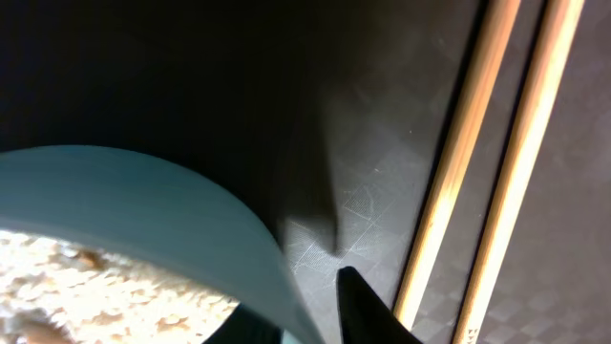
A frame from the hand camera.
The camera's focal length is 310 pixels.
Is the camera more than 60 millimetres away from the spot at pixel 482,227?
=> yes
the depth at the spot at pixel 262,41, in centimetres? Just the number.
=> 7
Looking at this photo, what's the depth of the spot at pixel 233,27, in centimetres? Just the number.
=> 7
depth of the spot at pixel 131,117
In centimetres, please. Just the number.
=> 7
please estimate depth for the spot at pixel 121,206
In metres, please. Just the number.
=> 0.06
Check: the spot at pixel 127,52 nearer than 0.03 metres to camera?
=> no
